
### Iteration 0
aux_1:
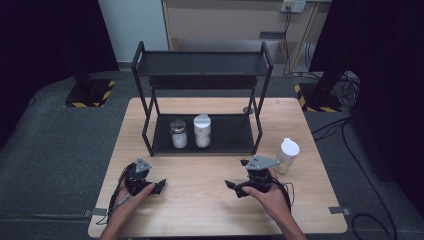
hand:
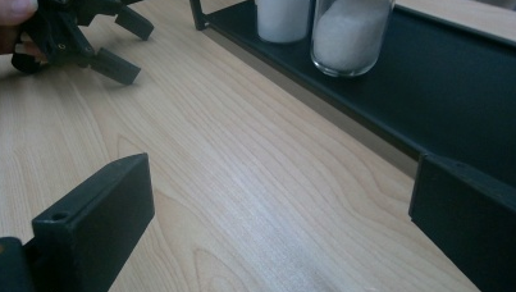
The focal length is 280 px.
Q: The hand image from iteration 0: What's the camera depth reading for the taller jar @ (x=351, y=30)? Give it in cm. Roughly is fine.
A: 22 centimetres or so.
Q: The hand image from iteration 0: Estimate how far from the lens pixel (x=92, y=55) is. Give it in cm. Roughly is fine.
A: Estimated at 25 centimetres.

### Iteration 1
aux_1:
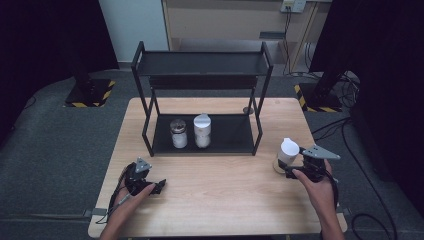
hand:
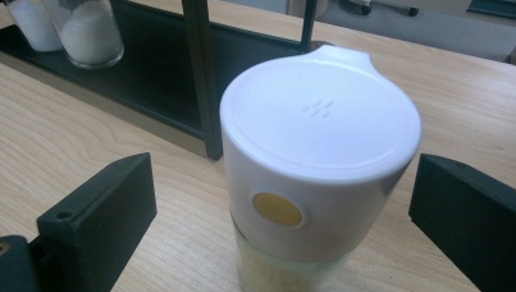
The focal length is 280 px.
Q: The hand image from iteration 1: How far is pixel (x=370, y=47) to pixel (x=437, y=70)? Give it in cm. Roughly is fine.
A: Approximately 9 centimetres.

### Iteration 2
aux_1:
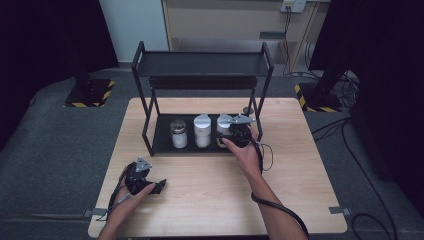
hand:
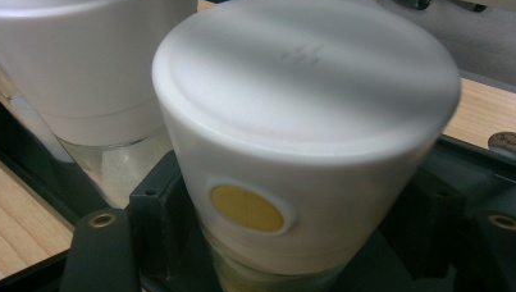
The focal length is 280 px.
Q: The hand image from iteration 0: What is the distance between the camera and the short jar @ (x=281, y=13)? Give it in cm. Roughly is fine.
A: It's roughly 27 centimetres from the lens.
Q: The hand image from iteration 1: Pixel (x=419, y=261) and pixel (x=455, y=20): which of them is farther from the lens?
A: Pixel (x=455, y=20), by depth.
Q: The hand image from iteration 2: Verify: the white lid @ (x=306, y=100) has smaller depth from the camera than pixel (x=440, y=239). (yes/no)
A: yes
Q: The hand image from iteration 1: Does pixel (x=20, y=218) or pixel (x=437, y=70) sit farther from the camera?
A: Pixel (x=437, y=70) is the more distant one.
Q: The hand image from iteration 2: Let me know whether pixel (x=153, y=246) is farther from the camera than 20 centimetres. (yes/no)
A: no
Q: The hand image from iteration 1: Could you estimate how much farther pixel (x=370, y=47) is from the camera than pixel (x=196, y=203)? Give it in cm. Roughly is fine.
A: Depth difference is 15 centimetres.
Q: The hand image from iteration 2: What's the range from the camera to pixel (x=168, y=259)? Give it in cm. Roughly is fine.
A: It's about 7 centimetres away.
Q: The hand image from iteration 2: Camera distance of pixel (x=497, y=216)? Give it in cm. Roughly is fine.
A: About 6 centimetres.
